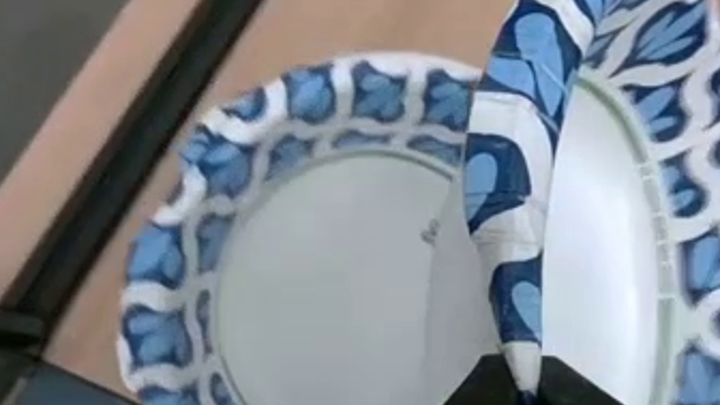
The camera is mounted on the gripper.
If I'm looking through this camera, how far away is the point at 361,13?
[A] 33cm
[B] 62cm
A
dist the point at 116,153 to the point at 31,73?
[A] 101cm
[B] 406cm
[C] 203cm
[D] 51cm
A
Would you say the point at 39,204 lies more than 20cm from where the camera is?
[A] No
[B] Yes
B
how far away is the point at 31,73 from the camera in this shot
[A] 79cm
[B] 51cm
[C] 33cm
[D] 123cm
D
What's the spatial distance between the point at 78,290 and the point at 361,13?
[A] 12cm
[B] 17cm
B
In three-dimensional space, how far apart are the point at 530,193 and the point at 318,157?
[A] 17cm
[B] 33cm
A
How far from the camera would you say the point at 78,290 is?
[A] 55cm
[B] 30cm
B
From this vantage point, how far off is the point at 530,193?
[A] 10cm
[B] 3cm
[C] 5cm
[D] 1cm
A
